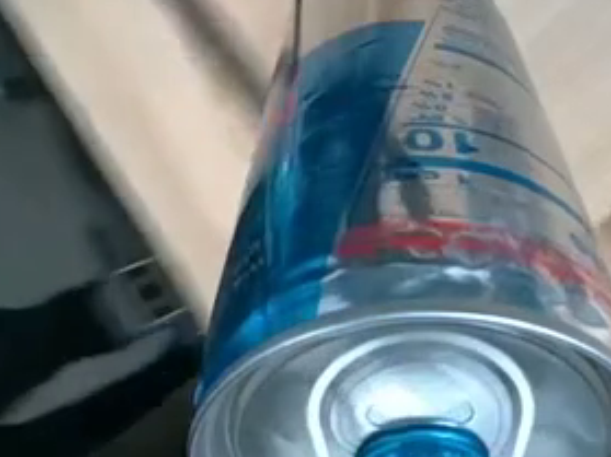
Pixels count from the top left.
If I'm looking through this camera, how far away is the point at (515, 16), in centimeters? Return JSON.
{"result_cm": 33.7}
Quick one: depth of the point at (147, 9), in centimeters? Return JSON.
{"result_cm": 48.8}
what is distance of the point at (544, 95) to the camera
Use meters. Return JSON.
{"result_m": 0.337}
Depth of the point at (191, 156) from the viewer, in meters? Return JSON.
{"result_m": 0.491}
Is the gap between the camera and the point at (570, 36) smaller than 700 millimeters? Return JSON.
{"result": true}
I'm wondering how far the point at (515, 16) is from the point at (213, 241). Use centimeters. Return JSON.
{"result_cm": 25.2}
